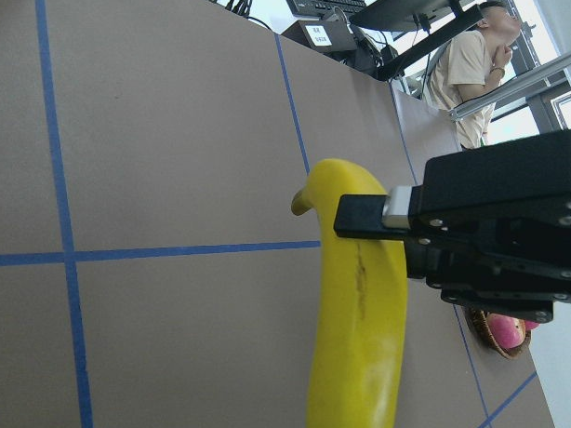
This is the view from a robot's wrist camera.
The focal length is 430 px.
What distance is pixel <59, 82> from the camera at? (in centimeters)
It's 45.4 centimeters away.
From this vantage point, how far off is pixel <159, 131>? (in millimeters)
Close to 527 millimeters.
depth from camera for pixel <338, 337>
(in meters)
About 0.232 meters from the camera.
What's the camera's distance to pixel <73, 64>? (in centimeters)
It's roughly 47.2 centimeters from the lens.
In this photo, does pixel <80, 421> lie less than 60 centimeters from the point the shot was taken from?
yes
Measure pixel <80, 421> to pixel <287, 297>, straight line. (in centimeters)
Straight line: 29.5 centimeters.
